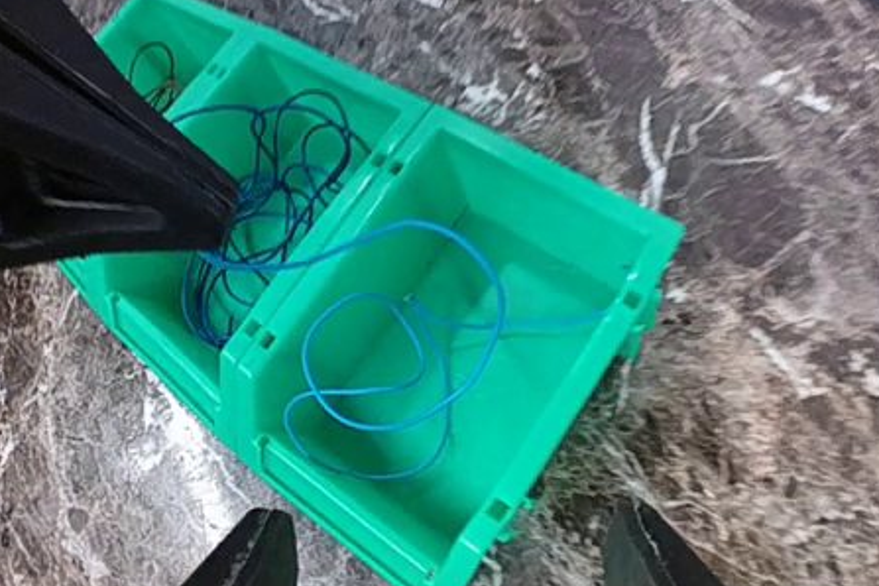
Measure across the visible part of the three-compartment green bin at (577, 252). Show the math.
True size ≈ 18.1 cm
Opposite edges: (237, 456), (417, 97)
Apparent size = √((417 - 237)² + (456 - 97)²) = 402 px
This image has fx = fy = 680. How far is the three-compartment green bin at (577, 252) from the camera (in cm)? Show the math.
Distance = focal length · true size / apparent size = 680 · 18.1 / 402 = 30.6 cm
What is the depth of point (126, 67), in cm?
40.4
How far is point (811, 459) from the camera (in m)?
0.259
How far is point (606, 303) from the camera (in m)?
0.314
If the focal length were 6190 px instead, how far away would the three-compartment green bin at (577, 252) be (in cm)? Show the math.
Distance = focal length · true size / apparent size = 6190 · 18.1 / 402 = 278.7 cm
